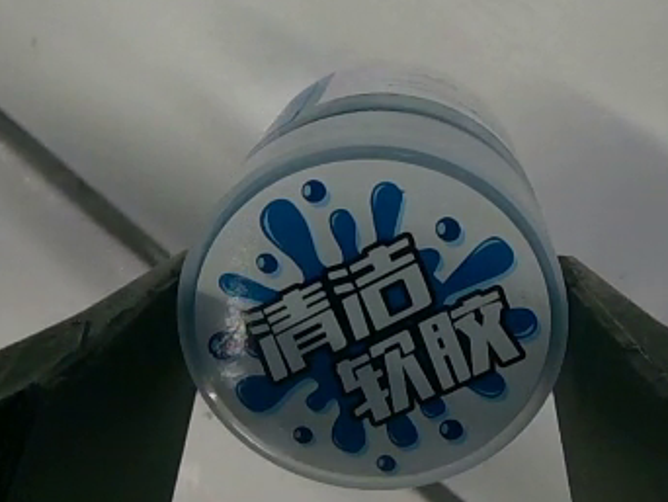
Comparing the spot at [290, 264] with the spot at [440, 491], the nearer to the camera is the spot at [290, 264].
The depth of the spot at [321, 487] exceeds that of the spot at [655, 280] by 0.10 meters.
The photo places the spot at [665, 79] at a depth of 0.27 meters.
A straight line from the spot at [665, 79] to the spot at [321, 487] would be 0.26 meters long.
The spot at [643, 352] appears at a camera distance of 0.09 meters.
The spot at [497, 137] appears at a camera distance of 0.15 meters.
